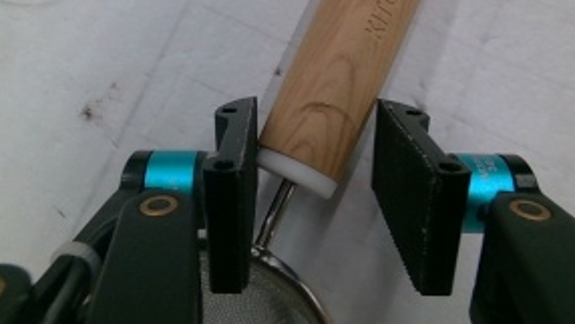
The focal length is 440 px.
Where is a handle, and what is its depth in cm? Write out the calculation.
Pixel: (336, 77)
Edge pixels: (319, 1), (400, 37)
Size in pixels = sqrt((400 - 319)**2 + (37 - 1)**2) = 89 px
Actual size ~ 2.2 cm
Depth = focal length * actual size / size in pixels = 440 * 2.2 / 89 = 10.9 cm
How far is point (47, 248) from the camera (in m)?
0.11
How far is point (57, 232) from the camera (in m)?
0.11
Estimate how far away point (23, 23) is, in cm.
12.3
